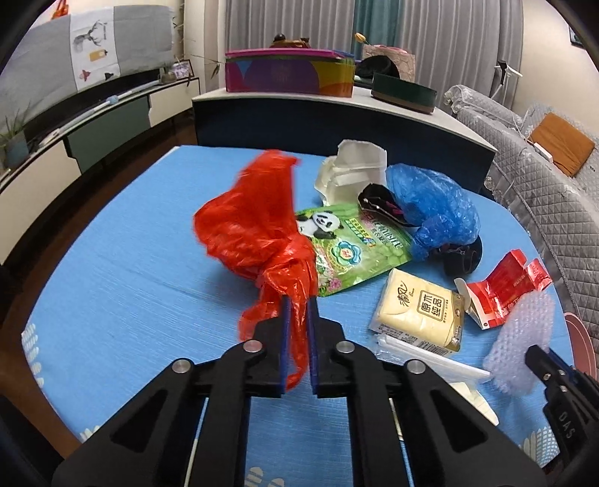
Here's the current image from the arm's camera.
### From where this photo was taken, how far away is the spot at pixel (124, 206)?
roughly 25.3 cm

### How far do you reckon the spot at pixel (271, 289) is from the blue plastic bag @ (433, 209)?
roughly 15.8 cm

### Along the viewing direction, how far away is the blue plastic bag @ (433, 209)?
roughly 18.2 cm

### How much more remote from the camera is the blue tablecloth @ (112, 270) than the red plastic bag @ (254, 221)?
roughly 4.7 cm

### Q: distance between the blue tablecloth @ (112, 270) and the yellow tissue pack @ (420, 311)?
roughly 28.6 cm

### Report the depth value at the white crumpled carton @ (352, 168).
roughly 25.2 cm

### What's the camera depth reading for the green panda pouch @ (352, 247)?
roughly 20.5 cm

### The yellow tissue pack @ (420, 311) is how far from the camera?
roughly 14.5 cm

